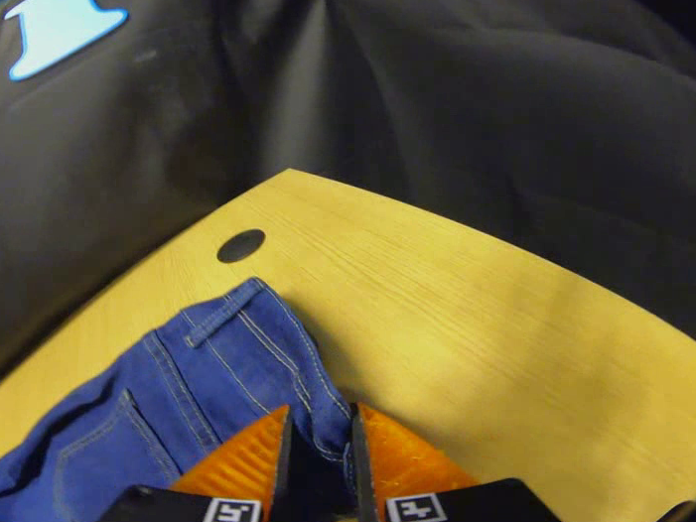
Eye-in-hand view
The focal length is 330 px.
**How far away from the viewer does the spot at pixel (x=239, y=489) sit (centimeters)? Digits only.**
6.0

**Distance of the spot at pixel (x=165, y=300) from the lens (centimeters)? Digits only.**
28.5

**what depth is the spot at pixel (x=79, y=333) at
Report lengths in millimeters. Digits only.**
287

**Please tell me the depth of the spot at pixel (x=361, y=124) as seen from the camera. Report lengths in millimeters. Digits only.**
536

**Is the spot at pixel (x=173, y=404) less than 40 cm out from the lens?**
Yes.

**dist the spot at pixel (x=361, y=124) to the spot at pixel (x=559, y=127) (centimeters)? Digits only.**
34.8

